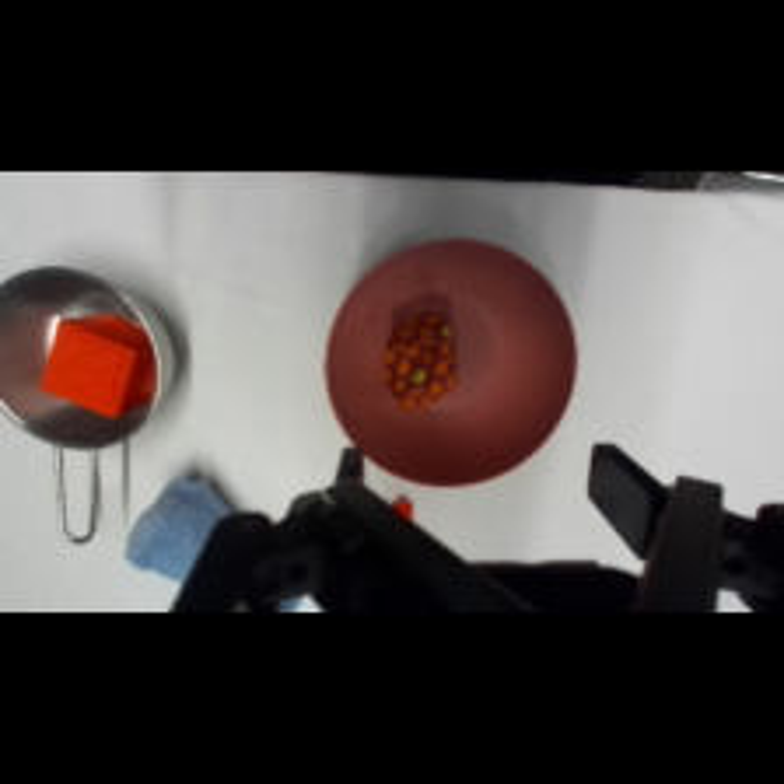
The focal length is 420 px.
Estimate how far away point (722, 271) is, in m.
0.337
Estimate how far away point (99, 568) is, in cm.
39.8
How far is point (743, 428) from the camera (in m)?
0.368
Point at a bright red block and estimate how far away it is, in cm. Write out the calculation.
Position in the image: (92, 365)
Endpoints: (88, 411), (118, 321)
Apparent size = sqrt((118 - 88)^2 + (411 - 321)^2) = 95 px
Physical size: about 7.1 cm
Depth = focal length * physical size / apparent size = 420 * 7.1 / 95 = 31.4 cm
